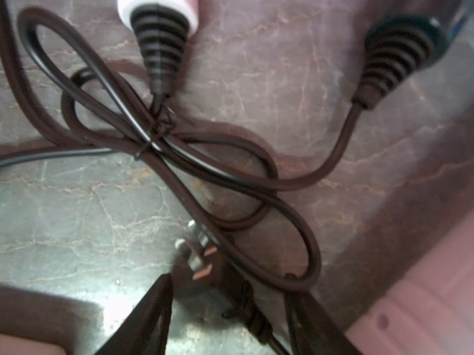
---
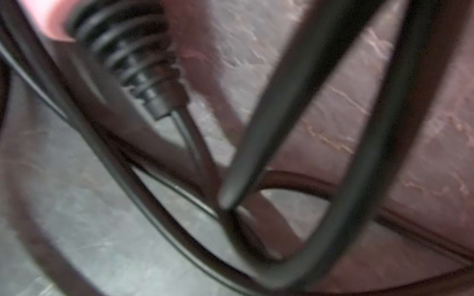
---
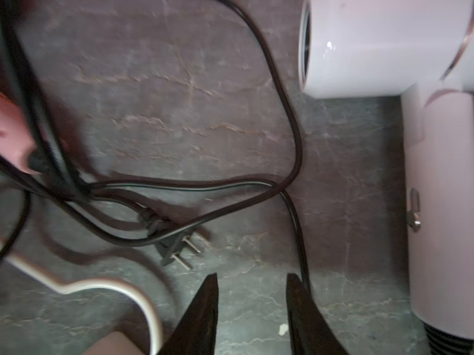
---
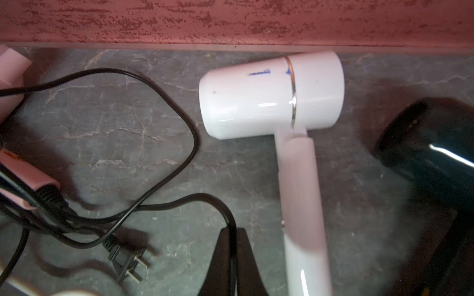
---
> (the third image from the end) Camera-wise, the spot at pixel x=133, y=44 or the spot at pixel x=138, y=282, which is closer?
the spot at pixel x=133, y=44
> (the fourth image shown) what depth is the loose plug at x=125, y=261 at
Roughly 15.9 centimeters.
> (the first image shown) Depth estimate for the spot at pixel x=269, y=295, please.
10.4 centimeters from the camera.
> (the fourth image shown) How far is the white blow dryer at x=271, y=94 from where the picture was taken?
The white blow dryer at x=271, y=94 sits about 13.7 centimeters away.
